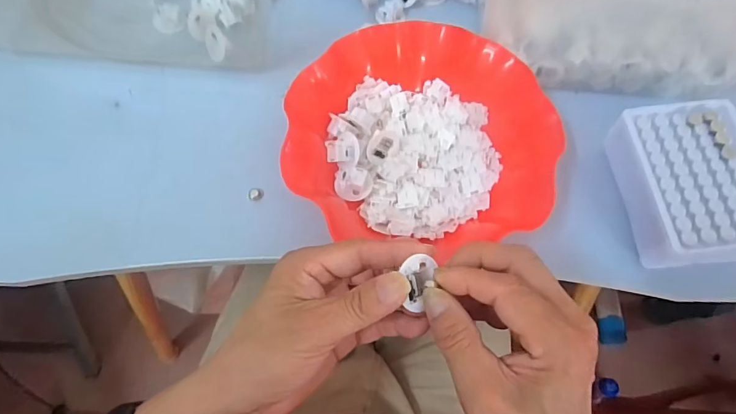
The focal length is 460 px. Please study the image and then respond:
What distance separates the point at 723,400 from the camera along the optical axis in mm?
971

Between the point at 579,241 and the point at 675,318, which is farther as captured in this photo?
the point at 675,318

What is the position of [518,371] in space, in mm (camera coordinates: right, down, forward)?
(78, 85, 232)

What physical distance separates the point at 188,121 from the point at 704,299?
0.50 m

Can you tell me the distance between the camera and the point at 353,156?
393 millimetres

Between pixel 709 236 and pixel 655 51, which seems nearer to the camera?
pixel 709 236

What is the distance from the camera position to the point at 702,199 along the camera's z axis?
352 millimetres

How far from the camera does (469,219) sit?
39.3 cm

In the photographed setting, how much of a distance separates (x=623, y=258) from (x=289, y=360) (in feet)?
1.03

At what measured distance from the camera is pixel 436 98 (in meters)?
0.44

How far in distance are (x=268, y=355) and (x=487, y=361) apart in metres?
0.12

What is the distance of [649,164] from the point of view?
365mm

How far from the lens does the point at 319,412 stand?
44.9cm

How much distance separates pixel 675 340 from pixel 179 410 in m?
1.26

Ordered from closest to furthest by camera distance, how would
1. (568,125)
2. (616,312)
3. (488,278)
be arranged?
(488,278) → (568,125) → (616,312)

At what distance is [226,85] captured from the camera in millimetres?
469

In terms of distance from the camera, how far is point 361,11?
20.26 inches

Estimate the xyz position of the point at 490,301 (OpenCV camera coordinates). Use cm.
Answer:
(6.4, 5.0, 23.6)

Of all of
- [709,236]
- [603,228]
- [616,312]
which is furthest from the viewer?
[616,312]

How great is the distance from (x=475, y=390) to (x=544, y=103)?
25.7 cm

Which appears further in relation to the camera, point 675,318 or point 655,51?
point 675,318

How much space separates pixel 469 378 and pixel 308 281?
0.10m

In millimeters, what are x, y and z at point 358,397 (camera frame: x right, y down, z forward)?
(-9, 195, 462)
